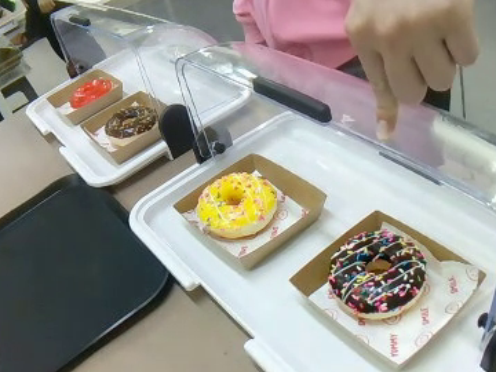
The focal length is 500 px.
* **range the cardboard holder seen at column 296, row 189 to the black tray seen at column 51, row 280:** 33.1 cm
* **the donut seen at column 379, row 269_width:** 9.0 cm
